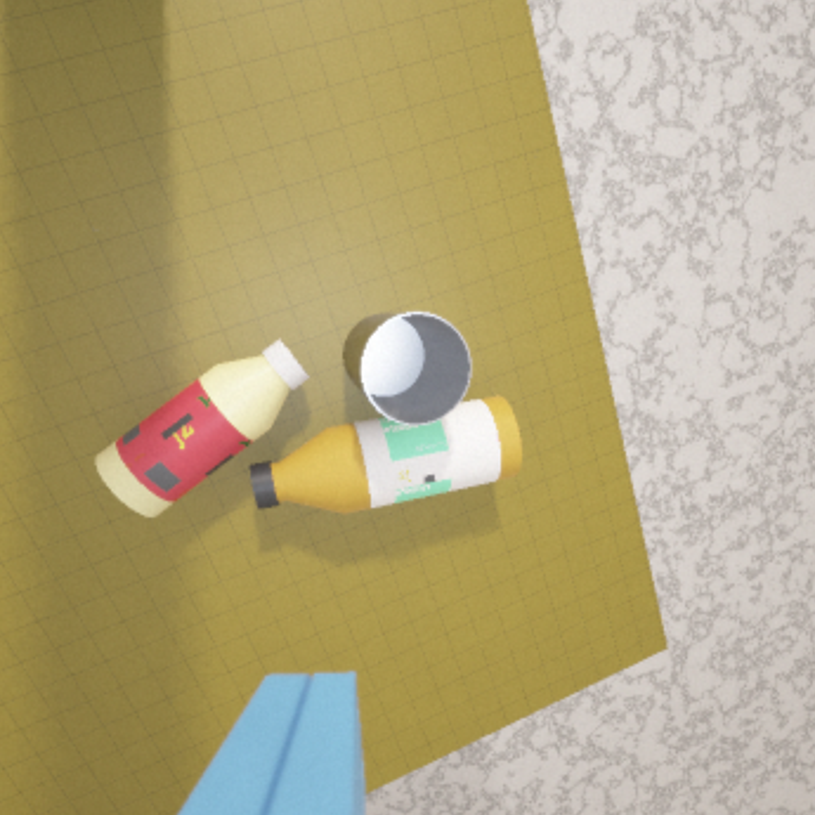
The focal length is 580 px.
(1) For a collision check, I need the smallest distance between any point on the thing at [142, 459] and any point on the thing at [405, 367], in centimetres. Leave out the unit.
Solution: 2.5
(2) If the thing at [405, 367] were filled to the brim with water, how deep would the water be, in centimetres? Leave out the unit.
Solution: 9.8
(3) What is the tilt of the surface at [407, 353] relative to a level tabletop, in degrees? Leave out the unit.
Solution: 0
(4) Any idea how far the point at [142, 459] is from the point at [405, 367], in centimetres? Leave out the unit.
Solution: 17.8
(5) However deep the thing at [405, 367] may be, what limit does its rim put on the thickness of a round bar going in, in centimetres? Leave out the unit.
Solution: 5.8
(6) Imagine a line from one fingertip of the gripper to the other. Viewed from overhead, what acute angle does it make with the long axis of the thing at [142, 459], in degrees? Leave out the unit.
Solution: 34
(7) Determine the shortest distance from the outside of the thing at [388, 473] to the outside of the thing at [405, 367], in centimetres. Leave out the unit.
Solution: 0.8
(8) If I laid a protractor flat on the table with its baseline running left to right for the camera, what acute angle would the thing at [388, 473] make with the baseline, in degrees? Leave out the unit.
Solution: 8
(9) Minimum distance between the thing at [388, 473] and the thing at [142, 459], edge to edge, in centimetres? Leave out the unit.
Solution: 1.0
